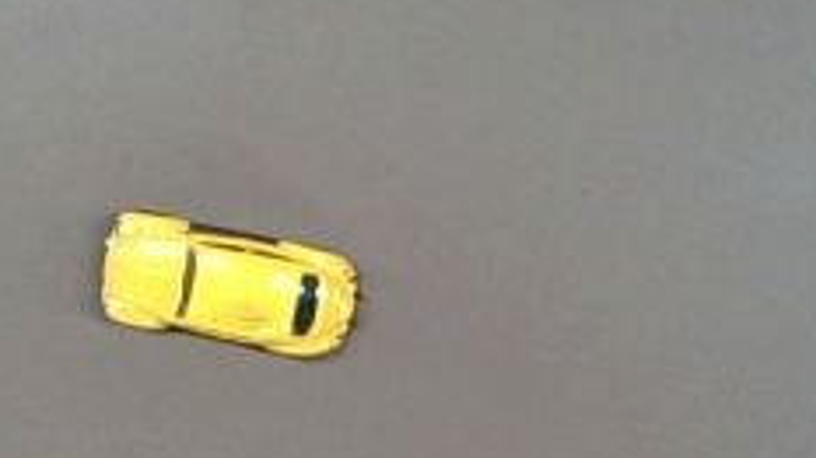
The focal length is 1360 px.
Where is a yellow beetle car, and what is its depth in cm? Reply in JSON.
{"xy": [232, 284], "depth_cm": 55.4}
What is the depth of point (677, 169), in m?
0.57
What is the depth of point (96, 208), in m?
0.59
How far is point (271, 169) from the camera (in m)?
0.58
